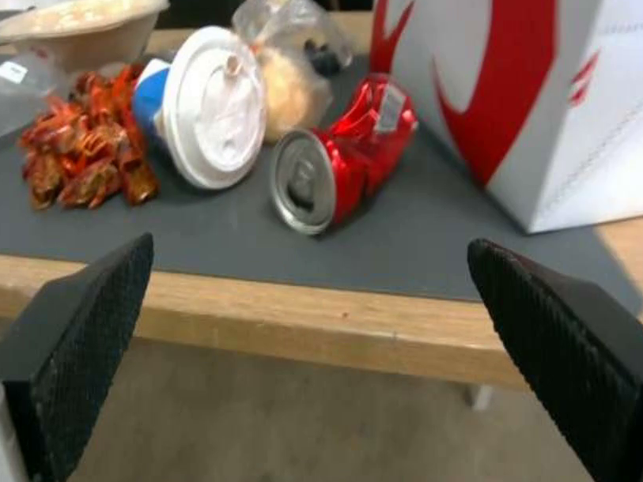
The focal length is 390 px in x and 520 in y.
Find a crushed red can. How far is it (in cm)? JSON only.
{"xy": [342, 154], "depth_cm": 24.2}
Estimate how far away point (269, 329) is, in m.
0.219
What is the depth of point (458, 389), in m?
1.064
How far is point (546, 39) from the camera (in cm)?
21.9
